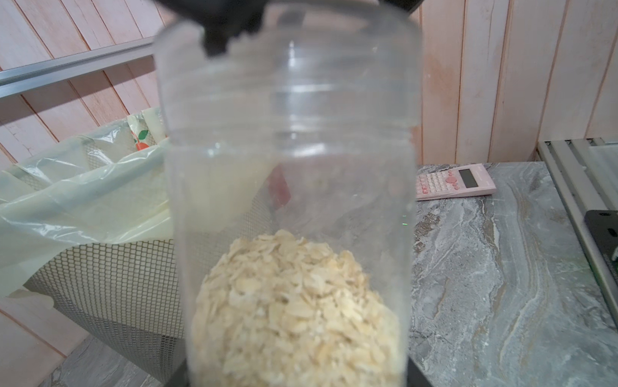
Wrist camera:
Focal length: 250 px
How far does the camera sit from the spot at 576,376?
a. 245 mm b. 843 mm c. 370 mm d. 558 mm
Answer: a.
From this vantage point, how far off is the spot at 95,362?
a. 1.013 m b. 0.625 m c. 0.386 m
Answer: c.
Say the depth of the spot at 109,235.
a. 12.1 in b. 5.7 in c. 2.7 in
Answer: b.
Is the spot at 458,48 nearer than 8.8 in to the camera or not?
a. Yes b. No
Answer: b.
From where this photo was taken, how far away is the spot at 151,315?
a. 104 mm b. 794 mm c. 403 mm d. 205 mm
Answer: d.
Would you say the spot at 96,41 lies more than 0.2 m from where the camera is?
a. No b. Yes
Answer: b.
